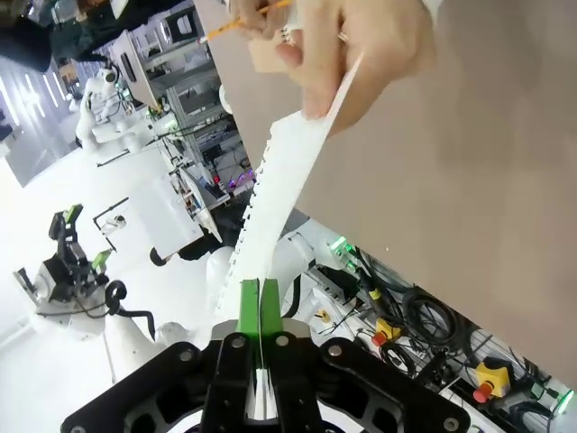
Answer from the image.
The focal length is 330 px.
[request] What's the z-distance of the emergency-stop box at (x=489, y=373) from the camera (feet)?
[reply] around 1.9 feet
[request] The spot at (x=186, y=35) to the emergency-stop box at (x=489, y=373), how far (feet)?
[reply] around 9.2 feet
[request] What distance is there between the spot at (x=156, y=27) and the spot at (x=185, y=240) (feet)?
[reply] around 5.7 feet
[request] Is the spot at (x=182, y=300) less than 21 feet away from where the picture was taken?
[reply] yes
